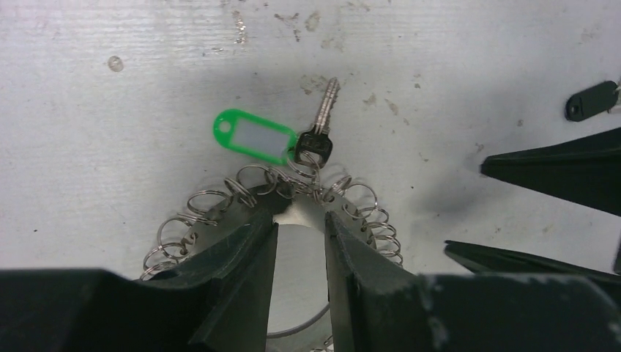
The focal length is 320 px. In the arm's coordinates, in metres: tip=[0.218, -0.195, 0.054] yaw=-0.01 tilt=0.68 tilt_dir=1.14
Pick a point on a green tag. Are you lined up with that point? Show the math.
Green tag: at (247, 133)
Spot straight below the gripper: (278, 188)
Offset right in the picture: about -0.016 m
Offset up in the picture: about 0.034 m
Picture right, in the arm's axes = (cos(yaw), sin(yaw)) = (cos(-0.01), sin(-0.01)) = (1.000, -0.010)
Picture up, in the arm's axes = (-sin(yaw), cos(yaw)) = (0.010, 1.000)
Move = offset right * picture right + offset up * picture up = -0.016 * (1.000, -0.010) + 0.034 * (0.010, 1.000) = (-0.016, 0.034) m
Target = tip + move = (0.218, -0.195) + (-0.016, 0.034) = (0.202, -0.161) m
Distance to move = sqrt((-0.016)^2 + 0.034^2) = 0.038 m
Lined up (within 0.02 m)? 0.038 >= 0.02, so no
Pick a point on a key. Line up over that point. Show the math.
Key: at (313, 141)
Spot straight below the gripper: (278, 188)
Offset right in the picture: about 0.022 m
Offset up in the picture: about 0.028 m
Picture right, in the arm's axes = (cos(yaw), sin(yaw)) = (cos(-0.01), sin(-0.01)) = (1.000, -0.010)
Picture up, in the arm's axes = (-sin(yaw), cos(yaw)) = (0.010, 1.000)
Move = offset right * picture right + offset up * picture up = 0.022 * (1.000, -0.010) + 0.028 * (0.010, 1.000) = (0.022, 0.028) m
Target = tip + move = (0.218, -0.195) + (0.022, 0.028) = (0.240, -0.167) m
Distance to move = sqrt(0.022^2 + 0.028^2) = 0.036 m
Lined up already (within 0.02 m)? 0.036 >= 0.02, so no
